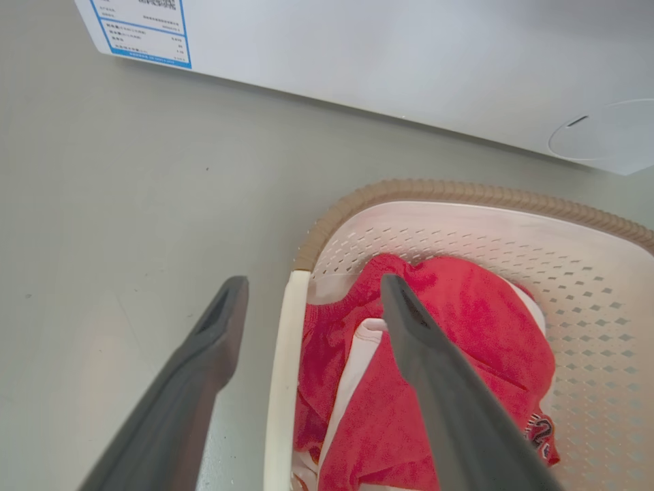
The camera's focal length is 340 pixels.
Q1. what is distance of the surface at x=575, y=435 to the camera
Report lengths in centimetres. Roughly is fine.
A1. It's roughly 27 centimetres from the lens.

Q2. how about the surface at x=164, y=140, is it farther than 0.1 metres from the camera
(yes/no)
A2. Yes

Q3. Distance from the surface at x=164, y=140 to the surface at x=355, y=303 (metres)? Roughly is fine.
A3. Close to 0.23 metres.

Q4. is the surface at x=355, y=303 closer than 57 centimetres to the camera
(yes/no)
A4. Yes

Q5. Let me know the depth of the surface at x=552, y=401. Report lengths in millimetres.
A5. I'd say 289 millimetres.

